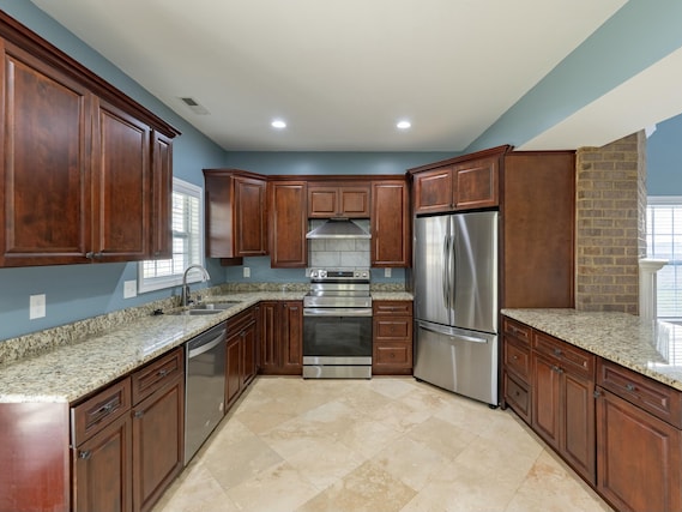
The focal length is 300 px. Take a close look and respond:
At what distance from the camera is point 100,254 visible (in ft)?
5.75

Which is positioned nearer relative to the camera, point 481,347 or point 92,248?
point 92,248

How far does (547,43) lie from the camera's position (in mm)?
1899

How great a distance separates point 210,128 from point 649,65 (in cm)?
369

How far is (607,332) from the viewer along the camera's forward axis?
1.97 meters

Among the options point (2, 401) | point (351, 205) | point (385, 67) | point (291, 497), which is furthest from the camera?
point (351, 205)

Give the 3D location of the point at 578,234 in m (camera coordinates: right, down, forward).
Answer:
(2.17, -0.20, 2.65)

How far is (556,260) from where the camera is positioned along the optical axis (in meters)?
2.74

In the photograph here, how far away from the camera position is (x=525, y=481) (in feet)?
6.37

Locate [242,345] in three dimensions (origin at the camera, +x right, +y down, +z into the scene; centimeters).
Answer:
(-99, 92, 313)

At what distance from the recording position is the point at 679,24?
1298 millimetres

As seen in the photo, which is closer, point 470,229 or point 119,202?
point 119,202

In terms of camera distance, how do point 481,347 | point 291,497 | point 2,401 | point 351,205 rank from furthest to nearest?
point 351,205
point 481,347
point 291,497
point 2,401

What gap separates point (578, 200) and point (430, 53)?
1.88 metres

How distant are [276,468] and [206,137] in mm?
3544

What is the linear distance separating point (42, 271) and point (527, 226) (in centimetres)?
360

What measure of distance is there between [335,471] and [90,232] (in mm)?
2111

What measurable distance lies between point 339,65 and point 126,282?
230 cm

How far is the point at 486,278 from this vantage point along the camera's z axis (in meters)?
2.86

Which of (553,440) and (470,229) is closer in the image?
(553,440)

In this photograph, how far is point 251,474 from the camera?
209 centimetres

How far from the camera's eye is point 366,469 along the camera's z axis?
2.10m

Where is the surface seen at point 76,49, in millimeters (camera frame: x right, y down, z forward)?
(-1682, -1316, 2016)
